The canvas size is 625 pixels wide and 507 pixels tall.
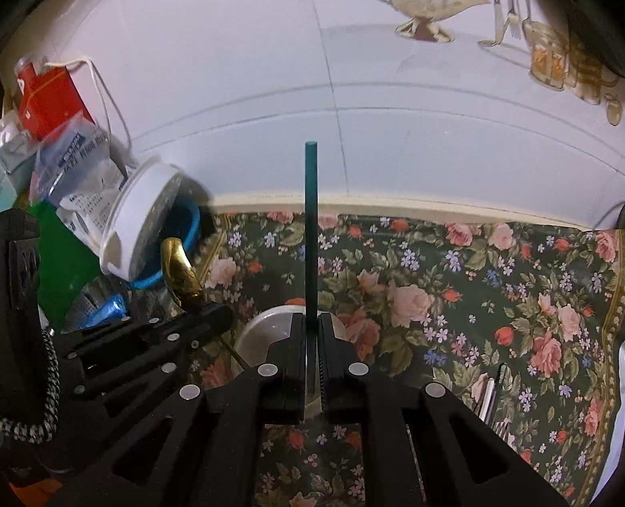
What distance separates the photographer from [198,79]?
22.0 centimetres

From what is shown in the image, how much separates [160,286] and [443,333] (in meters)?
0.398

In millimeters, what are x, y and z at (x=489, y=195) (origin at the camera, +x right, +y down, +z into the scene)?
(236, -79, 262)

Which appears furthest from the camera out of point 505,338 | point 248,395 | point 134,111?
point 134,111

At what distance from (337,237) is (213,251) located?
0.643 ft

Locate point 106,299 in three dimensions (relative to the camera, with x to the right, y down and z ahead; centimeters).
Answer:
(-34.5, 7.5, 30.4)

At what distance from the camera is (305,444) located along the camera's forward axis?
19.5 cm

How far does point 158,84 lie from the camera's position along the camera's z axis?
22.4cm

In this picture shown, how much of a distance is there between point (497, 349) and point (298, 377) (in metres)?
0.263

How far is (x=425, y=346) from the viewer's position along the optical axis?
0.772 feet

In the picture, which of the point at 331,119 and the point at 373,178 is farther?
the point at 373,178

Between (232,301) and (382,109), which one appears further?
(232,301)

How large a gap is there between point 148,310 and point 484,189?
1.655ft

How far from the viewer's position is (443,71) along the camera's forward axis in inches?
6.54

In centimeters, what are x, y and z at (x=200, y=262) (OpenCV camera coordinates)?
(-17.6, 1.3, 36.0)

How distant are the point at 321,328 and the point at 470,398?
21.9 centimetres

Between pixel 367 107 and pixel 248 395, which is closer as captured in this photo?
pixel 248 395

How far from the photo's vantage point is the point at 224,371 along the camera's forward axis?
0.845ft

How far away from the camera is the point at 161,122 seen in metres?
0.278

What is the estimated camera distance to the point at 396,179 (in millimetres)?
293

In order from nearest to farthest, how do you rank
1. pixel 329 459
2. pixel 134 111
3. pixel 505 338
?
pixel 329 459, pixel 505 338, pixel 134 111

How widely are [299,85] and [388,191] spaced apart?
0.573ft

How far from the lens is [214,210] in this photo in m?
0.401
